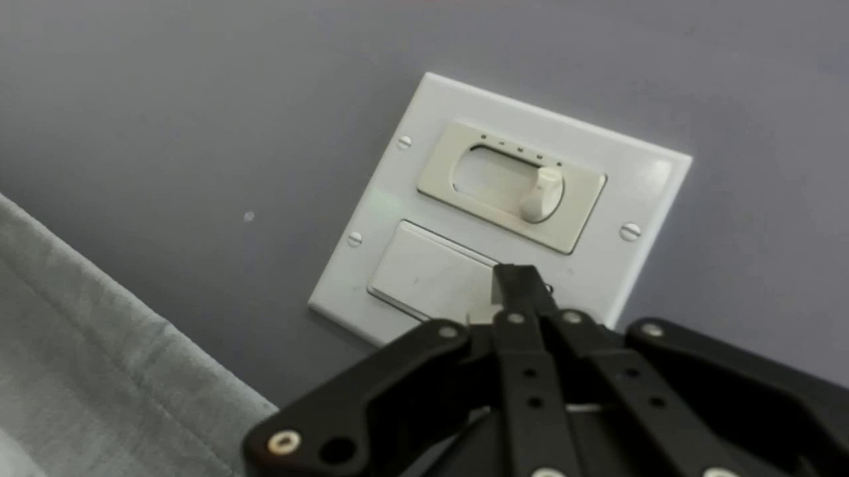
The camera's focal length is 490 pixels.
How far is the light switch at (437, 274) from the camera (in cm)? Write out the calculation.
Physical size ~ 3.2 cm
Edges: (417, 318), (453, 242)
Apparent size = sqrt((453 - 417)**2 + (318 - 242)**2) = 84 px
Distance = focal length * physical size / apparent size = 490 * 3.2 / 84 = 18.7 cm
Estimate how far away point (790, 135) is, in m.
0.167
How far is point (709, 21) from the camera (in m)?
0.183
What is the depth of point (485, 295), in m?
0.179
